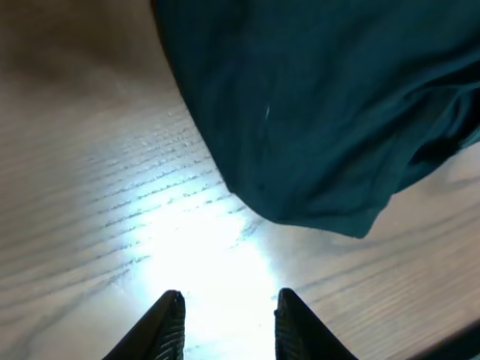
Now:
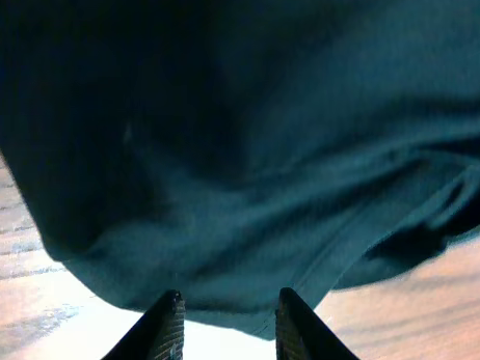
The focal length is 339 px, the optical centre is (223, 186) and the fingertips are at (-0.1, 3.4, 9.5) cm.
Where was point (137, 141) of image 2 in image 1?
[271, 118]
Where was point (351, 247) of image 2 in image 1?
[400, 158]
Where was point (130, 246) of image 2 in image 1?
[272, 184]
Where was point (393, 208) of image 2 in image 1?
[419, 127]
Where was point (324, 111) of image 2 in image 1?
[362, 81]
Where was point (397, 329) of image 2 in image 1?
[444, 225]
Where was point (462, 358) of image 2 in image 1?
out of view
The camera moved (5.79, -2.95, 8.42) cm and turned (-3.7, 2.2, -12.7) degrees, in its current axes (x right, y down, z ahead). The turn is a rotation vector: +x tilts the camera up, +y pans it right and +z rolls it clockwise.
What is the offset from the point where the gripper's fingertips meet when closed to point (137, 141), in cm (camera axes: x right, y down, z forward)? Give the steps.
Same point in image 1: (271, 118)
Lens distortion: small
Corrected for the turn = (271, 118) rotated by (3.7, -2.2, 12.7) degrees = (275, 106)
Disparity in x = 275 − 137 = 138 px
Pixels from centre = 275 − 223 = 52 px
Depth = (focal length × move right − pixels from centre × move ahead) ÷ disparity = (339 × 5.79 − 52 × 8.42) ÷ 138 = (1962.81 − 437.84) ÷ 138 = 1524.97 ÷ 138 = 11.1 cm
Right of the camera = (x − centre x) × depth ÷ focal length = (137 − 223) × 11.1 ÷ 339 = -2.8 cm
Down from the camera = (y − centre y) × depth ÷ focal length = (141 − 186) × 11.1 ÷ 339 = -1.5 cm
Offset = (right, down, depth) − fingertips = (-2.8, -1.5, 11.1) − (-0.1, 3.4, 9.5) = (-2.7, -4.9, 1.6) cm
Between the fingers? no
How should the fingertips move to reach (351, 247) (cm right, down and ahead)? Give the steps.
Same point in image 1: (400, 158)
Lens distortion: small
Corrected for the turn = (400, 158) rotated by (3.7, -2.2, 12.7) degrees = (389, 174)
Disparity in y = 174 − 247 = -73 px
Pixels from centre = 174 − 186 = -12 px
Depth = (focal length × move down − pixels from centre × move ahead) ÷ disparity = (339 × (-2.95) − (-12) × 8.42) ÷ (-73) = (-1000.05 − (-101.04)) ÷ (-73) = -899.01 ÷ (-73) = 12.3 cm
Right of the camera = (x − centre x) × depth ÷ focal length = (351 − 223) × 12.3 ÷ 339 = 4.6 cm
Down from the camera = (y − centre y) × depth ÷ focal length = (247 − 186) × 12.3 ÷ 339 = 2.2 cm
Offset = (right, down, depth) − fingertips = (4.6, 2.2, 12.3) − (-0.1, 3.4, 9.5) = (4.7, -1.2, 2.8) cm
Between the fingers? no
